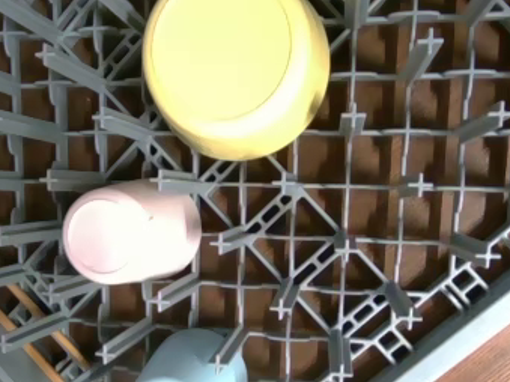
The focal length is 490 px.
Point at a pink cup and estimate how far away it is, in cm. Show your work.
Position in the image: (133, 226)
Endpoints: (123, 184), (139, 280)
Span in pixels = sqrt((139 - 123)^2 + (280 - 184)^2) = 97 px
Real span: about 6.0 cm
Depth = focal length * real span / span in pixels = 490 * 6.0 / 97 = 30.3 cm
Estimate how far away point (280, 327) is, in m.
0.38
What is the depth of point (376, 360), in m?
0.37
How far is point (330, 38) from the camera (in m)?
0.34
